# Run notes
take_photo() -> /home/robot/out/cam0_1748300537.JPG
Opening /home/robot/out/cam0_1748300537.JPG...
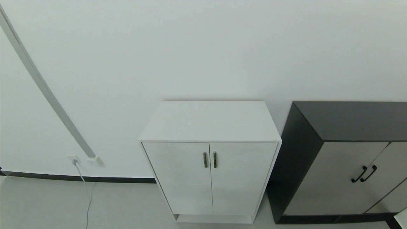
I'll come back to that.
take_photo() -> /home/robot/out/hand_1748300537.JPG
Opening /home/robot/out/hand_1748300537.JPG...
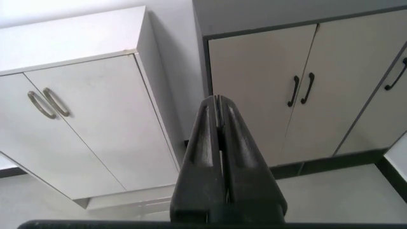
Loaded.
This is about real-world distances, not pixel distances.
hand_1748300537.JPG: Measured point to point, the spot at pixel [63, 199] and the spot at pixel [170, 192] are 490 mm apart.
